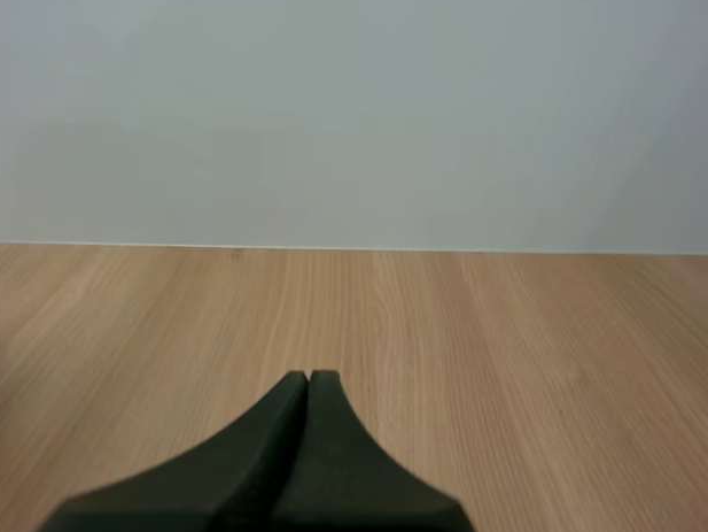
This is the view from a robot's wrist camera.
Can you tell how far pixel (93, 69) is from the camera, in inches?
13.8 inches.
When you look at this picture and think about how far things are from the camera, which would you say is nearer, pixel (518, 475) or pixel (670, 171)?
Pixel (518, 475).
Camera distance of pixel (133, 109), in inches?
14.5 inches.
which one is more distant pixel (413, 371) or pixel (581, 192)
Pixel (581, 192).
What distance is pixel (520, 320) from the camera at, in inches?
14.0 inches.
